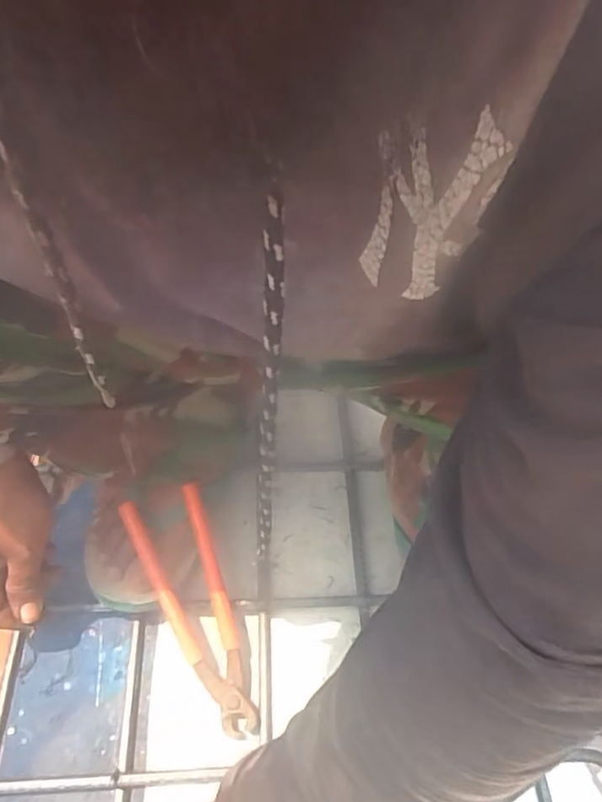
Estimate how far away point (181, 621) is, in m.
0.522
